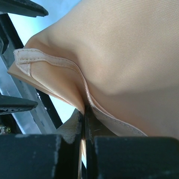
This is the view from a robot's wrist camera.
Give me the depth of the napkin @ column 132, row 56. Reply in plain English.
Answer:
About 8.6 cm.
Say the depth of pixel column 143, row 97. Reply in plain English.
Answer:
It's 9.4 cm away.
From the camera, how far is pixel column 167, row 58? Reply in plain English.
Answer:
It's about 7.3 cm away.
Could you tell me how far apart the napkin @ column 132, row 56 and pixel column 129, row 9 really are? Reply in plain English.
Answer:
Estimated: 2.5 cm.
